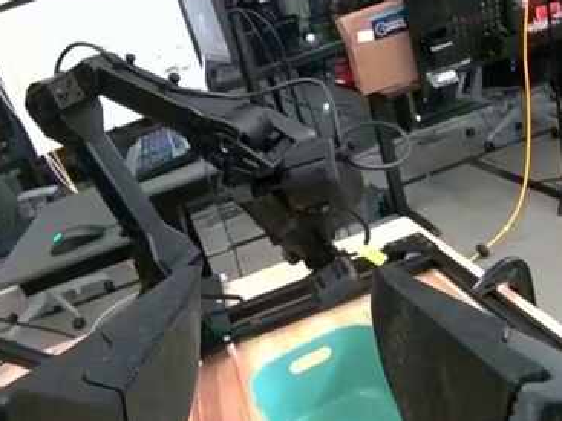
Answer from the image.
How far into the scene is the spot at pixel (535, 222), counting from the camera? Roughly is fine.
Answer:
Estimated at 8 feet.
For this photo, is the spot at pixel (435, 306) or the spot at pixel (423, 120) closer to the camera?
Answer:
The spot at pixel (435, 306) is closer to the camera.
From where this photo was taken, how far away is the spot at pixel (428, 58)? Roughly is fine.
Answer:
Looks like 7 feet.
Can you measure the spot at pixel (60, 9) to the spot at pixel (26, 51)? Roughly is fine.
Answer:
approx 1 foot
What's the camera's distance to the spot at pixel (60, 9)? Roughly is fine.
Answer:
The camera is 9 feet from the spot at pixel (60, 9).
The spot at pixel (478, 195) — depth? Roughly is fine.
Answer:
9 feet from the camera.
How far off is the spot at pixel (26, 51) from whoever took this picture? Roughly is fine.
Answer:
9 feet.
